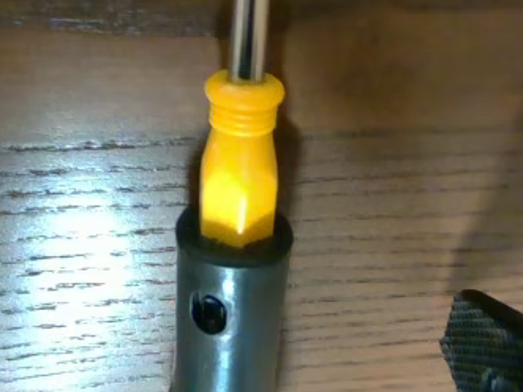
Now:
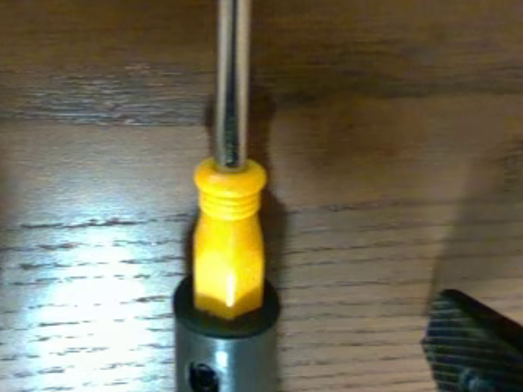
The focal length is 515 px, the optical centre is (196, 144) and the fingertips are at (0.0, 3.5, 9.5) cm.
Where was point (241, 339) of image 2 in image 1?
[251, 268]
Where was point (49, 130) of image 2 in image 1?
[42, 38]
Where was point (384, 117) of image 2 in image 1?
[412, 33]
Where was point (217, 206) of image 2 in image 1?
[230, 121]
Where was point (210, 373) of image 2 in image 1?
[217, 305]
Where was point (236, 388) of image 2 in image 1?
[243, 320]
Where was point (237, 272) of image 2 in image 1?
[249, 196]
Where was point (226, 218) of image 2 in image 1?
[240, 135]
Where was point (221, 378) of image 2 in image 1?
[229, 310]
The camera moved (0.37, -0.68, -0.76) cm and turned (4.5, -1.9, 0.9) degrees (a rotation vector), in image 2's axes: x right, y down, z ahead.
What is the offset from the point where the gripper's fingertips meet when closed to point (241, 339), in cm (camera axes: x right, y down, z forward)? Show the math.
Match in image 1: (251, 268)
Lens distortion: small
Without the rotation = (251, 268) rotated by (-4.5, 1.9, -0.9) degrees = (272, 311)
Shift in x = 272 - 241 = 31 px
Pixels from centre = 272 - 196 = 76 px
Depth = (focal length * move right - pixels from centre * move ahead) / shift = (515 * 0.37 - 76 * (-0.76)) / 31 = (190.55 - (-57.76)) / 31 = 248.31 / 31 = 8.0 cm
Right of the camera = (x - centre x) * depth / focal length = (241 - 196) * 8.0 / 515 = 0.7 cm
Down from the camera = (y - centre y) * depth / focal length = (339 - 144) * 8.0 / 515 = 3.0 cm
From the fingertips = (right, down, depth) - fingertips = (0.7, 3.0, 8.0) - (0.0, 3.5, 9.5) = (0.7, -0.5, -1.5) cm
Between the fingers? yes
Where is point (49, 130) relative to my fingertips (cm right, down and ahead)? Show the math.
Match in image 1: (42, 38)
Lens distortion: small
Without the rotation = (42, 38) rotated by (-4.5, 1.9, -0.9) degrees = (61, 83)
Shift in y = 83 - 130 = -47 px
Pixels from centre = 83 - 144 = -61 px
Depth = (focal length * move down - pixels from centre * move ahead) / shift = (515 * (-0.68) - (-61) * (-0.76)) / (-47) = (-350.2 - 46.36) / (-47) = -396.56 / (-47) = 8.4 cm
Right of the camera = (x - centre x) * depth / focal length = (49 - 196) * 8.4 / 515 = -2.4 cm
Down from the camera = (y - centre y) * depth / focal length = (130 - 144) * 8.4 / 515 = -0.2 cm
From the fingertips = (right, down, depth) - fingertips = (-2.4, -0.2, 8.4) - (0.0, 3.5, 9.5) = (-2.4, -3.7, -1.1) cm
Between the fingers? no
